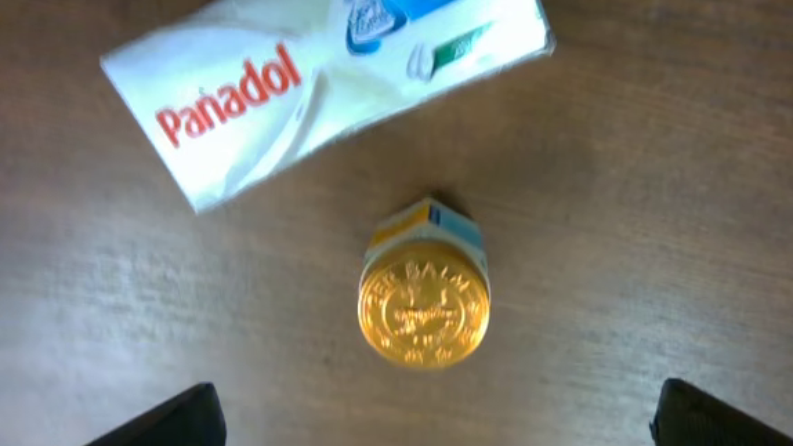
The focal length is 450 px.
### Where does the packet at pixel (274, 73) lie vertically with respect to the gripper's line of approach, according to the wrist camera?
2.4 inches up

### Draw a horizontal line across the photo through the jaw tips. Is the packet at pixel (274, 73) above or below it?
above

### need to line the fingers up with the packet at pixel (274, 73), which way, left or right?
left

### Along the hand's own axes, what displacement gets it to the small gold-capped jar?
0.2 inches to the left, then 0.2 inches up, then 1.5 inches forward

